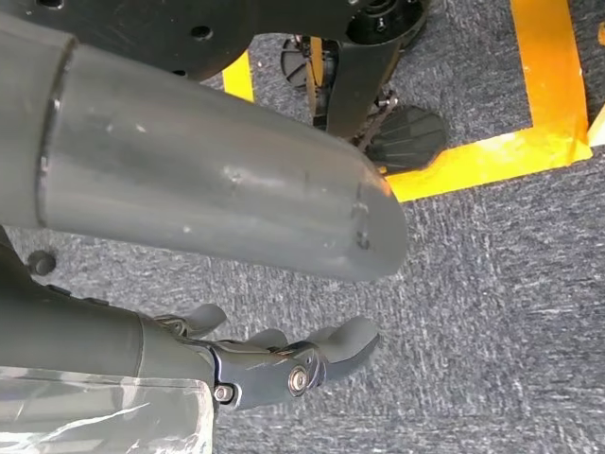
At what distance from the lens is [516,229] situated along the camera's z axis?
577mm

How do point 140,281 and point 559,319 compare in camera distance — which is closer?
point 559,319

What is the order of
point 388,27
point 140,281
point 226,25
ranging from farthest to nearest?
point 140,281 → point 388,27 → point 226,25

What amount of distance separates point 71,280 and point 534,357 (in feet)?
3.117

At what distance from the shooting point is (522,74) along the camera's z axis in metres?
0.588

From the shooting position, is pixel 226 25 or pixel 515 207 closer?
pixel 226 25

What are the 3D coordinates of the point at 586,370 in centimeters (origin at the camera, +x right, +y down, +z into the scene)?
(35.4, 18.0, 53.6)

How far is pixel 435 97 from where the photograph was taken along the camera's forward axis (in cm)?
63.3

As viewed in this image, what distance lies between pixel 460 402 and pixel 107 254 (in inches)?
29.82

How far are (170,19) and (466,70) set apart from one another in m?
0.564

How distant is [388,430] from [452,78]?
536mm

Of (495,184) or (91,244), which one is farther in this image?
(91,244)

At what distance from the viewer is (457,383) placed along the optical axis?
59.4cm

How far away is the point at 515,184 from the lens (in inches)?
22.90

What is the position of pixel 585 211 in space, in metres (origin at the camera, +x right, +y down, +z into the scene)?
(0.358, -0.020, 0.548)

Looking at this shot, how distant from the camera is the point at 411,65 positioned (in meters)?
0.650

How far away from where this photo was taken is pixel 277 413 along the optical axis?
69.9 centimetres

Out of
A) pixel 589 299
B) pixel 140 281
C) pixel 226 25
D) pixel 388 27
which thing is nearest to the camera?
pixel 226 25

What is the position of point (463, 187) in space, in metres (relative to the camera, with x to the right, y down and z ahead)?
(0.230, -0.056, 0.608)

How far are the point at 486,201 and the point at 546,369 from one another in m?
0.232

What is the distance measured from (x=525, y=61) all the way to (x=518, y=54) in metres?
0.014

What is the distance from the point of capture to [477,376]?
0.583 m

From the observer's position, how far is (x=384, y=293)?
643mm
